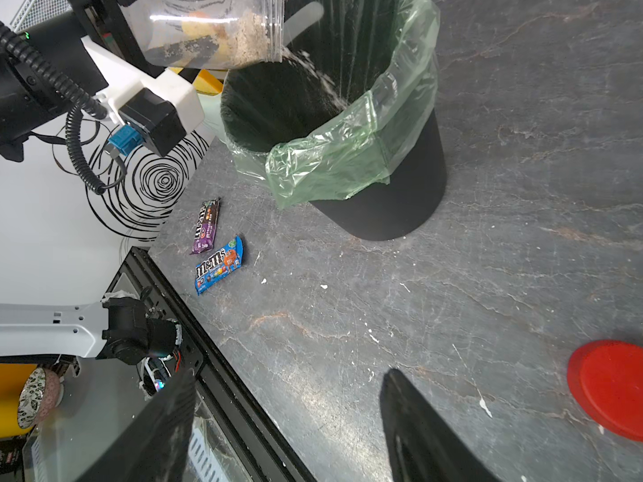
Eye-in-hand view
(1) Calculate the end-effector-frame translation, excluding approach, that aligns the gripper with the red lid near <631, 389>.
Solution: Right 0.274 meters and down 0.137 meters
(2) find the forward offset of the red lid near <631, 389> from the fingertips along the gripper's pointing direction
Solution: ~0.096 meters
